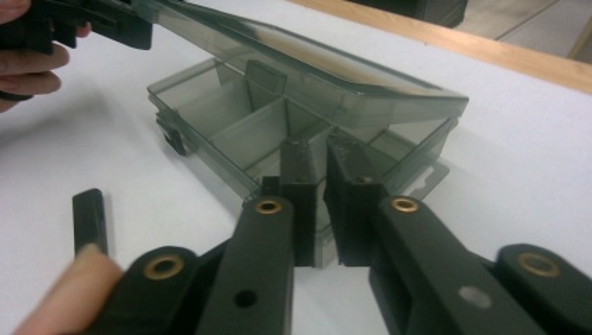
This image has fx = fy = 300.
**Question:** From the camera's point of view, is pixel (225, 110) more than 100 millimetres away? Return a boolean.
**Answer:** True

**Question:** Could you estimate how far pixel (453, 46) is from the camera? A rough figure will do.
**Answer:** 374 millimetres.

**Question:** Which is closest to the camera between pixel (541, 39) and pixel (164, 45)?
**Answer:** Pixel (164, 45).

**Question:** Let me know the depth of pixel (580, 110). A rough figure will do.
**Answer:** 239 millimetres.

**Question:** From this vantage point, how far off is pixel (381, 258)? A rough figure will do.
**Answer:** 74 millimetres.

